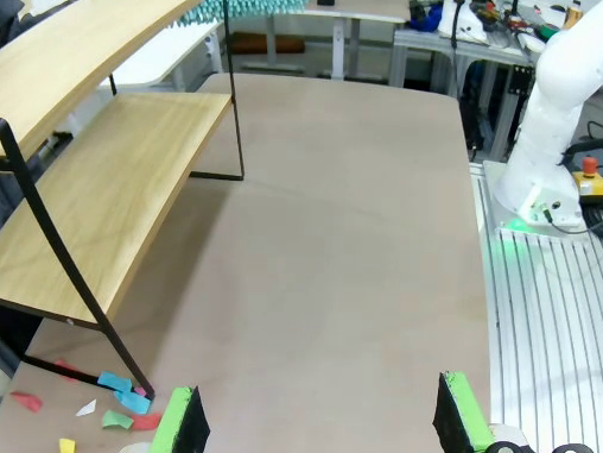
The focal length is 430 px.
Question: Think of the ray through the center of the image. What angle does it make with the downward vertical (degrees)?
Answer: 45

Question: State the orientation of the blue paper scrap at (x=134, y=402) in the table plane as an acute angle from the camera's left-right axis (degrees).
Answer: 19

